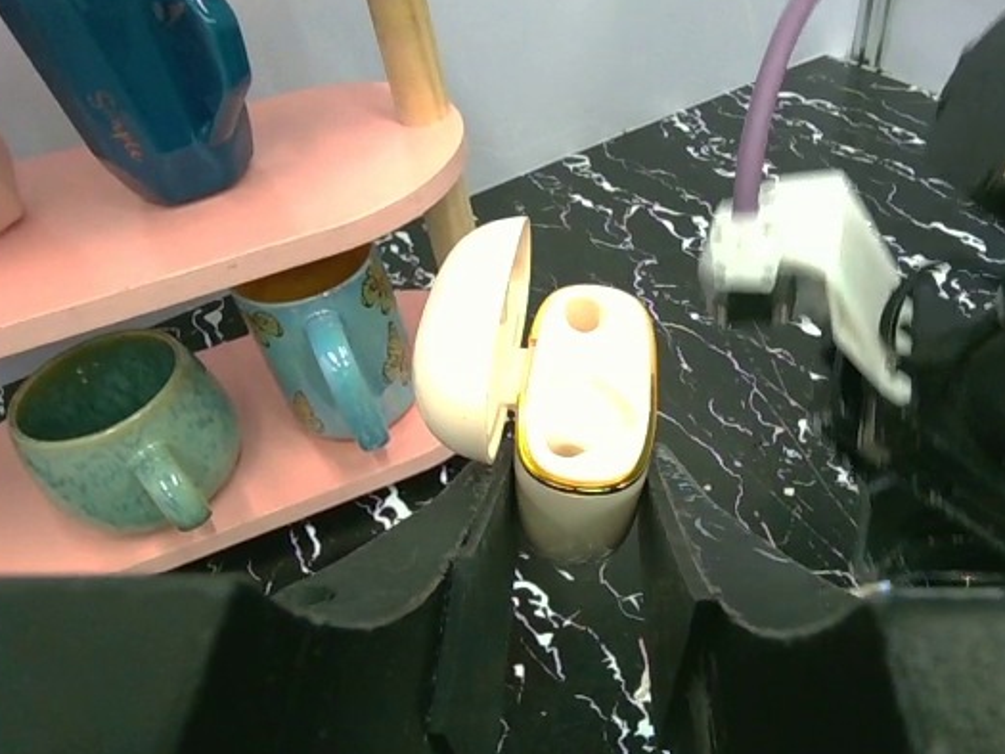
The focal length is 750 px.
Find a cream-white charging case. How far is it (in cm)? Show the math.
Location: (577, 387)
Edges: (444, 263), (640, 485)
Size in pixels = √((640 − 444)² + (485 − 263)²) = 296 px
True size ≈ 4.9 cm
Depth = focal length × true size / size in pixels = 750 × 4.9 / 296 = 12.4 cm
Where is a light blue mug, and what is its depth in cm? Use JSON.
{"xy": [326, 328], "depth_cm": 39.2}
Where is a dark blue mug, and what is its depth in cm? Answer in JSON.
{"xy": [134, 43], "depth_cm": 31.1}
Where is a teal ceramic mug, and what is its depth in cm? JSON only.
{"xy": [121, 425], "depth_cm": 37.6}
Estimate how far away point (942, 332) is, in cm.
24.3
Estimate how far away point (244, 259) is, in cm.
34.0
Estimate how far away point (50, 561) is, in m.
0.42
